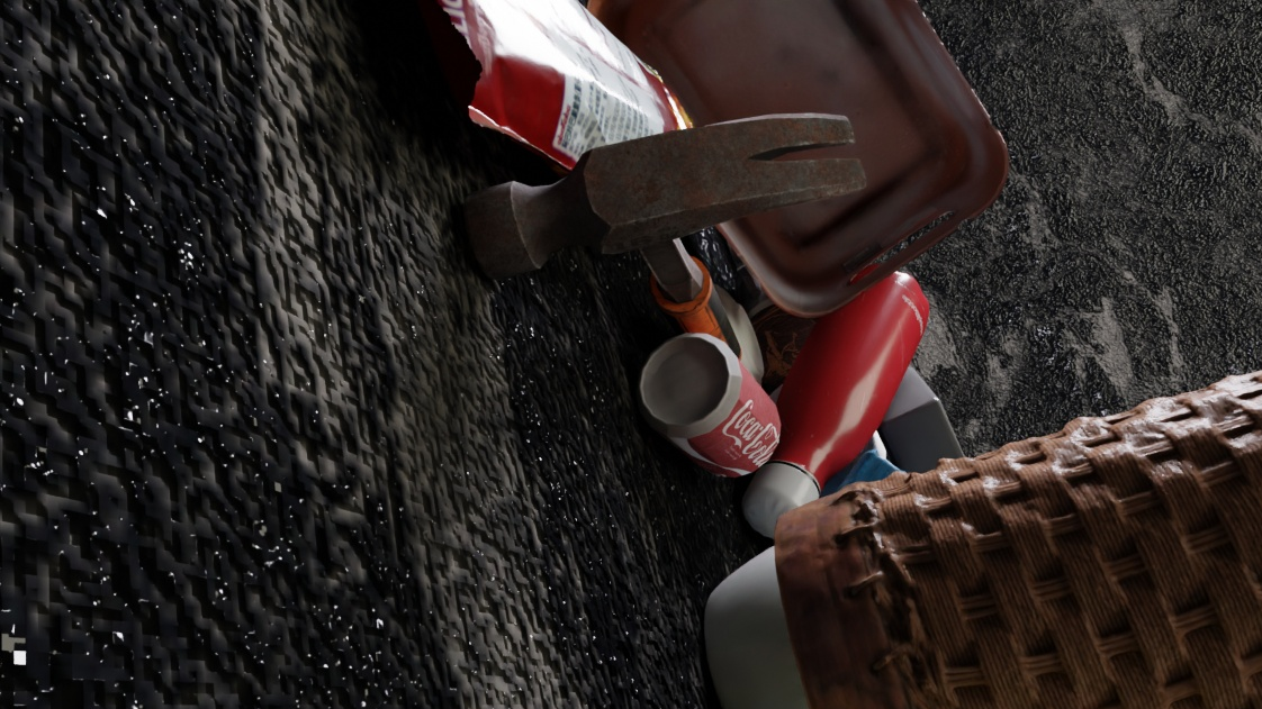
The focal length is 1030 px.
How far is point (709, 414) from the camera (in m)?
0.502
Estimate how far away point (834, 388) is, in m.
0.667
